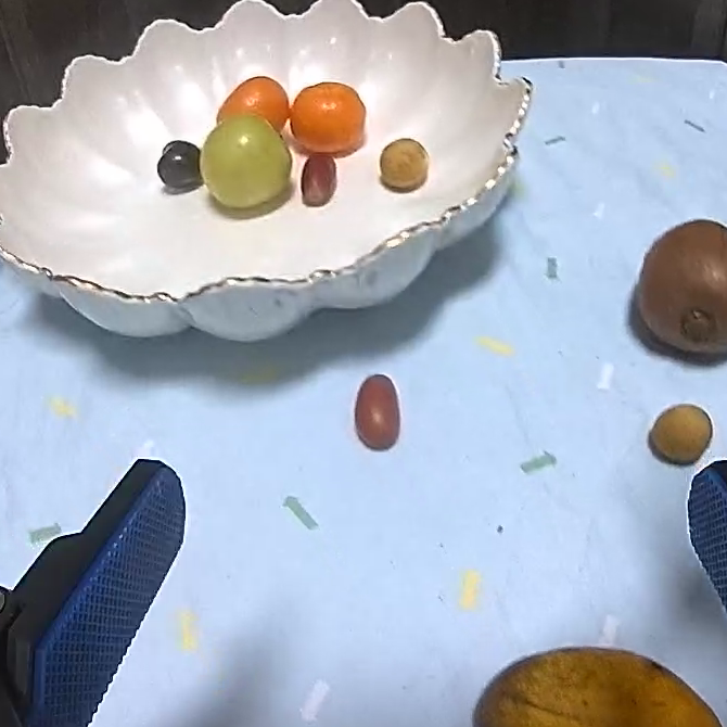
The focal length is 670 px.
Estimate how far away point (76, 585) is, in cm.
7.3
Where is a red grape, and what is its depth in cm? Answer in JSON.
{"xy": [375, 409], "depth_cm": 24.7}
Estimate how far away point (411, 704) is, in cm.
17.6
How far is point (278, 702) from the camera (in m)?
0.175
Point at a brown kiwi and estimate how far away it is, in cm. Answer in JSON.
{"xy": [699, 287], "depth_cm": 25.2}
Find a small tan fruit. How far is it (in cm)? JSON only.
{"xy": [679, 434], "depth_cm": 23.2}
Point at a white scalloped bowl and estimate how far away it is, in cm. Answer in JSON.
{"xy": [96, 238], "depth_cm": 32.1}
